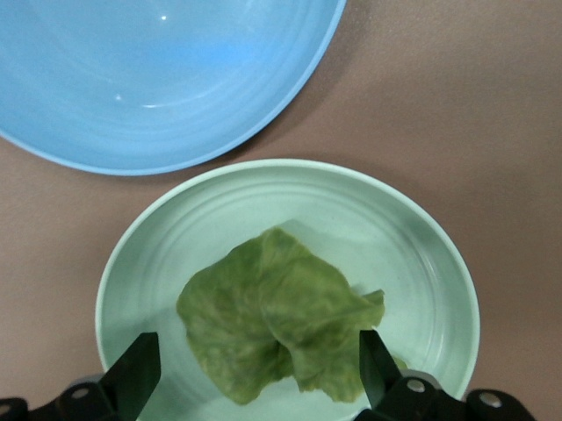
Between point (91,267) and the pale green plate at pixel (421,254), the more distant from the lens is point (91,267).
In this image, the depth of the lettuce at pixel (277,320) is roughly 16 centimeters.
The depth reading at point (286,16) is 14 centimeters.
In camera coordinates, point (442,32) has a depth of 16 centimeters.
